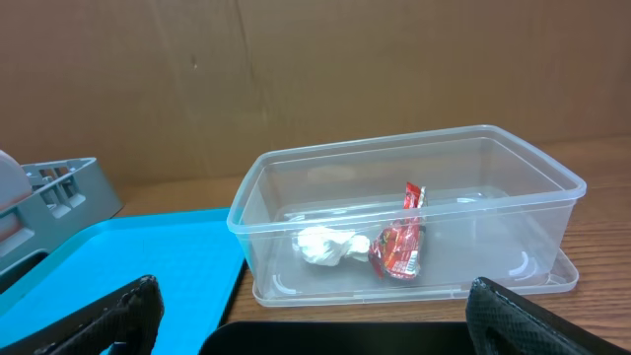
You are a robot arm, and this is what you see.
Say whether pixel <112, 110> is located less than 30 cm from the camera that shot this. No
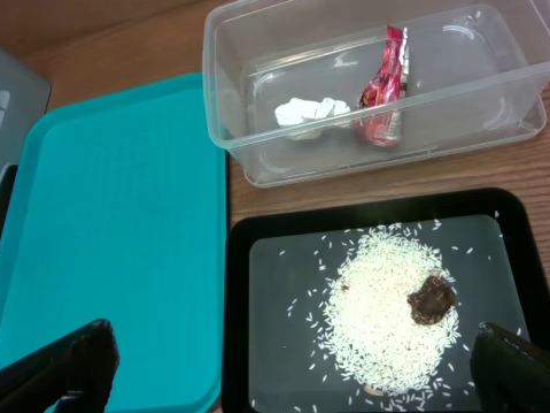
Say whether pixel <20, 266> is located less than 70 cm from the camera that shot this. Yes
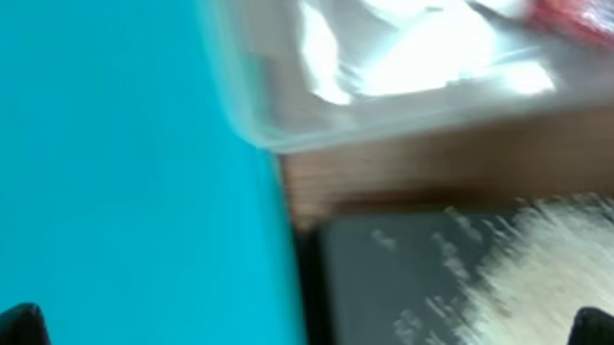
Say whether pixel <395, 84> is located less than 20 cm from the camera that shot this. No
